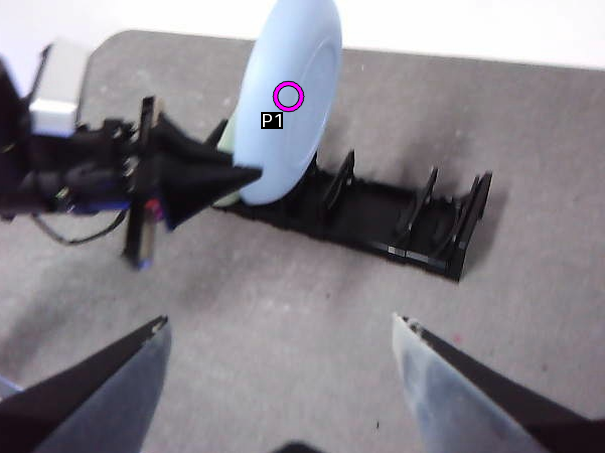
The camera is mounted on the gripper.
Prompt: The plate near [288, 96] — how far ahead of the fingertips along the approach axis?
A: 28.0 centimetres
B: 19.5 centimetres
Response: A: 28.0 centimetres

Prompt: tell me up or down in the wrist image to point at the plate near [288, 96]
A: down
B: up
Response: B: up

